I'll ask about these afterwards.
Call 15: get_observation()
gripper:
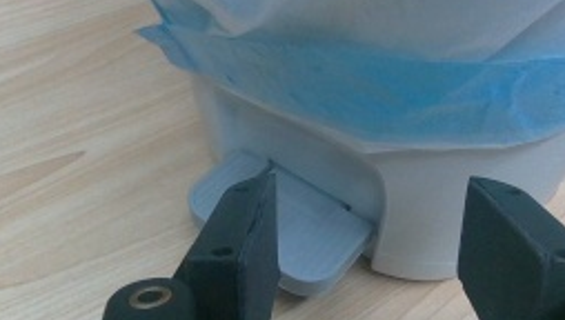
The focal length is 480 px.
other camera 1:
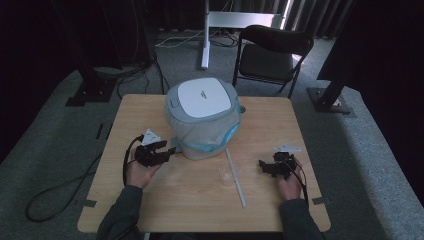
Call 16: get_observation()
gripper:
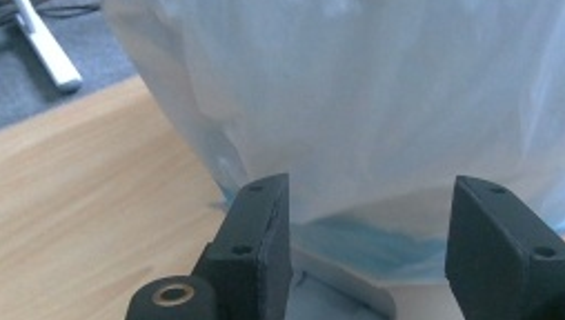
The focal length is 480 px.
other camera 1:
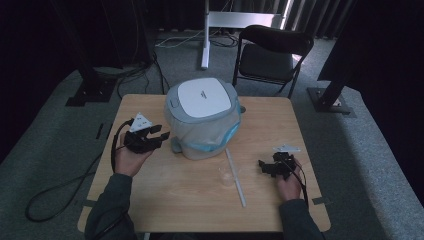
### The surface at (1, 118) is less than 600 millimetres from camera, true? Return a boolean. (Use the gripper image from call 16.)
false

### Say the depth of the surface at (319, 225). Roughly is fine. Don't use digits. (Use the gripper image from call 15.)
one hundred eighty-one millimetres

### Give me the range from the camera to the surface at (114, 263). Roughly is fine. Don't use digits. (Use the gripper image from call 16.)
three hundred three millimetres

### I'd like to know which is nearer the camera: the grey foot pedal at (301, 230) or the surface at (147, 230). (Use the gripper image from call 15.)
the grey foot pedal at (301, 230)

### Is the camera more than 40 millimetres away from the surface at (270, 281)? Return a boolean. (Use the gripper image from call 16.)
true

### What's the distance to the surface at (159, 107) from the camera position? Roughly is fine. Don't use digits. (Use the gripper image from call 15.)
two hundred sixty-eight millimetres

